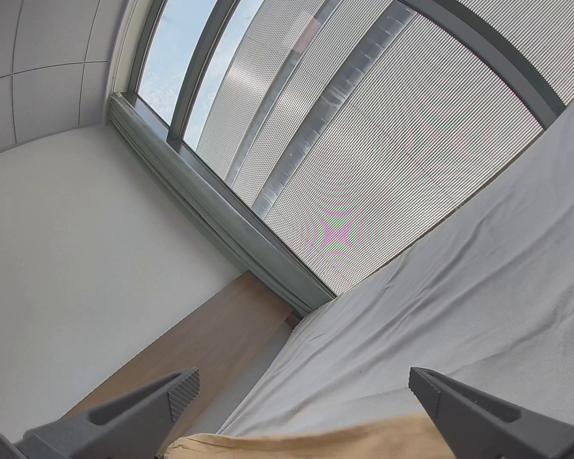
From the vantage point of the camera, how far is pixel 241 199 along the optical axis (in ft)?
4.863

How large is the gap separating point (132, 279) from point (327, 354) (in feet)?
3.560

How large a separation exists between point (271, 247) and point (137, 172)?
1291mm

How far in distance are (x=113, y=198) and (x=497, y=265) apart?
6.296 ft

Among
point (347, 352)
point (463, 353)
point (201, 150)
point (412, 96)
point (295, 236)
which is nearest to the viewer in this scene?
point (463, 353)

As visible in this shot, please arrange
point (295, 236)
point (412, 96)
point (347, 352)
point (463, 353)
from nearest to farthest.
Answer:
point (463, 353) → point (347, 352) → point (412, 96) → point (295, 236)

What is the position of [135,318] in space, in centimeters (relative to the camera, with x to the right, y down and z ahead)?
(-76.8, 41.8, 94.8)

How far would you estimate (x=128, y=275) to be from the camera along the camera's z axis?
1077 mm

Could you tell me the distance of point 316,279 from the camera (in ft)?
4.310

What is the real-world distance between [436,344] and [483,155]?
84.8 centimetres

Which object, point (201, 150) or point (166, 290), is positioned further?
point (201, 150)

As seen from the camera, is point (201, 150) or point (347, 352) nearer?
point (347, 352)

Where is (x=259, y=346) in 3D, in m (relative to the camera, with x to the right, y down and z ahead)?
(-0.153, 0.613, 1.089)

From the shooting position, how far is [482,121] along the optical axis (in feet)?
2.182

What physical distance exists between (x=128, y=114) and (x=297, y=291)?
6.349ft

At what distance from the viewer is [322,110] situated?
1.016 metres

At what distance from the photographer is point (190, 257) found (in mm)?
1362

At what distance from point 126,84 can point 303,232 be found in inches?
86.56

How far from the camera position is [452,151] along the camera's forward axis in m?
0.769

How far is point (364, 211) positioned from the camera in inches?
41.63

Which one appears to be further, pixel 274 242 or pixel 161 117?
pixel 161 117

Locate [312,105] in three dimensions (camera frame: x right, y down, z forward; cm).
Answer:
(11.4, -61.2, 103.4)

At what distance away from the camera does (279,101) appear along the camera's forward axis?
3.661 feet
